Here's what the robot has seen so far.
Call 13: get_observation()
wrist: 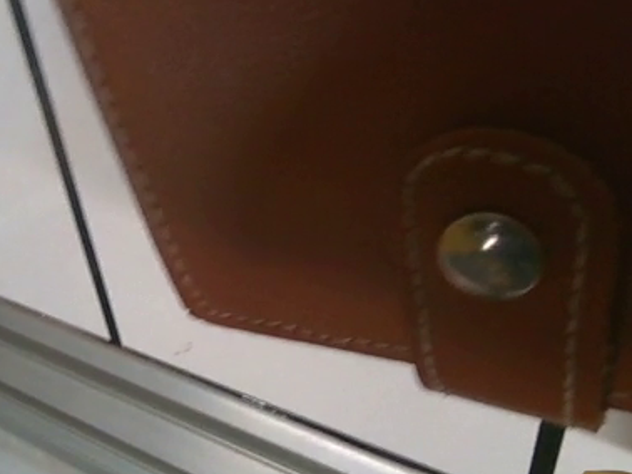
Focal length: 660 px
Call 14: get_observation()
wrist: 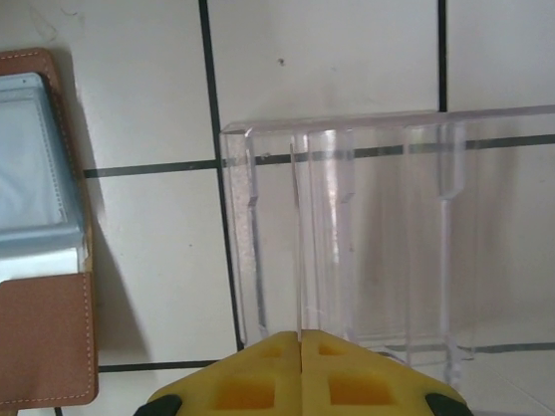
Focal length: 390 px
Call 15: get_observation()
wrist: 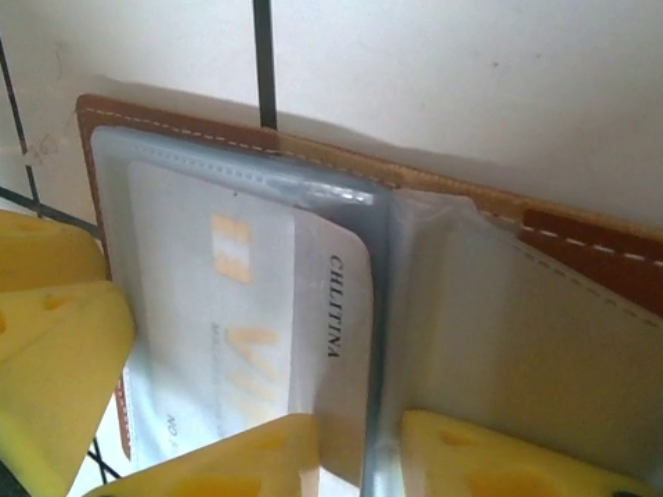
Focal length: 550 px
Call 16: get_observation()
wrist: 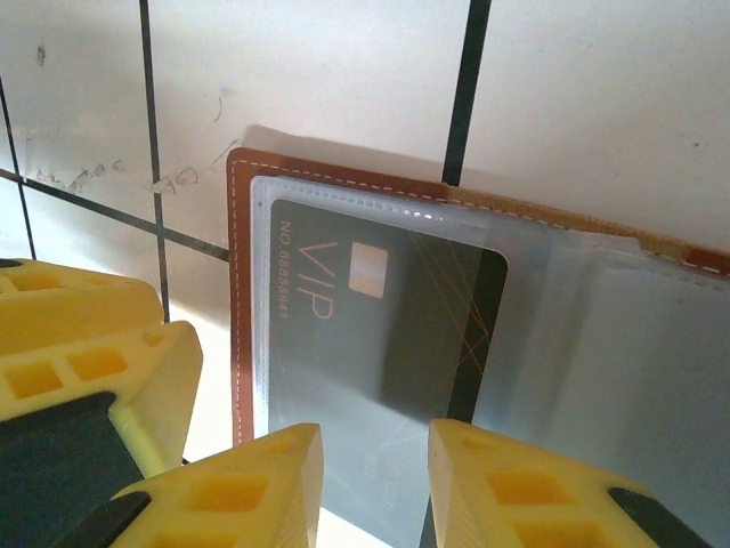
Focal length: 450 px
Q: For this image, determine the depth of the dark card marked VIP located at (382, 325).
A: about 97 mm
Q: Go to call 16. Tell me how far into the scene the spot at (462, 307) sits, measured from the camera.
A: about 86 mm
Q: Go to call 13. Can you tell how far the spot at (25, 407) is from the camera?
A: about 208 mm
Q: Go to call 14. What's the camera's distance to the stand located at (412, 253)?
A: about 181 mm
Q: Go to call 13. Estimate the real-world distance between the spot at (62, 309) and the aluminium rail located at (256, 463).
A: about 62 mm
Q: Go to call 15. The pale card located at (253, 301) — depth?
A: about 97 mm
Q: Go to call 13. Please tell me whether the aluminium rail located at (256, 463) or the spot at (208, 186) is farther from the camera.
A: the aluminium rail located at (256, 463)
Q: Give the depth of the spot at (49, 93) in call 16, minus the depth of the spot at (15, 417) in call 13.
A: -50 mm
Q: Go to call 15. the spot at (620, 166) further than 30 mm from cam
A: yes
